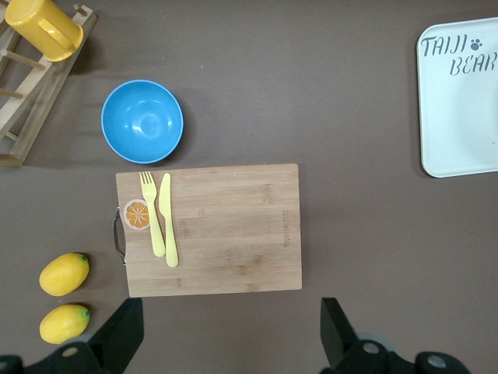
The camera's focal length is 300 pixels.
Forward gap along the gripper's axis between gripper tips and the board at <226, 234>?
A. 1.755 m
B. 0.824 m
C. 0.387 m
C
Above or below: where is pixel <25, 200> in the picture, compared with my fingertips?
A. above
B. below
A
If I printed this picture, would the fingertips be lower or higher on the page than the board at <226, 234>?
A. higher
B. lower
B
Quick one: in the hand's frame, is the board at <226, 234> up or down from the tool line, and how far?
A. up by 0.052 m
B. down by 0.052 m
B
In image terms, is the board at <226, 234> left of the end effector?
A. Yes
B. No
A
